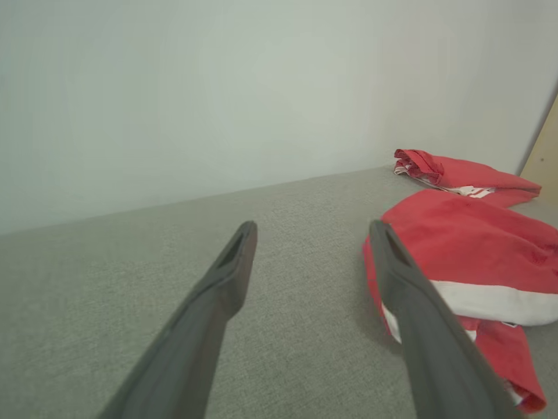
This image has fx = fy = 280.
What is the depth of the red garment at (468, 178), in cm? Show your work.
Real size: about 23.6 cm
Edges: (395, 157), (533, 197)
Size in the image = sqrt((533 - 395)^2 + (197 - 157)^2) = 144 px
Distance = focal length * real size / size in the image = 280 * 23.6 / 144 = 45.9 cm
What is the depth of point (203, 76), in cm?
44.7
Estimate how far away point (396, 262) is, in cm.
9.3
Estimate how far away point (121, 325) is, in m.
0.19
